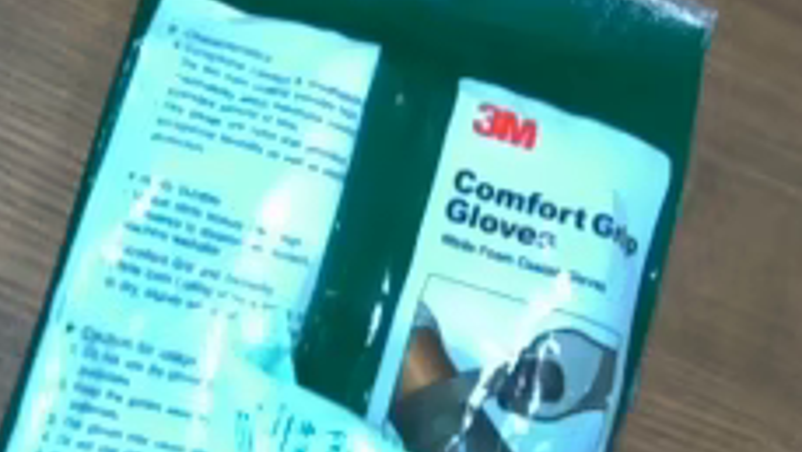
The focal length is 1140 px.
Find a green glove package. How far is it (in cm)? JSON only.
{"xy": [330, 373], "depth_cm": 24.4}
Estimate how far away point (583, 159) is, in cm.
27.5
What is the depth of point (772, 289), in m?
0.296
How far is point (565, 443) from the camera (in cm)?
25.6
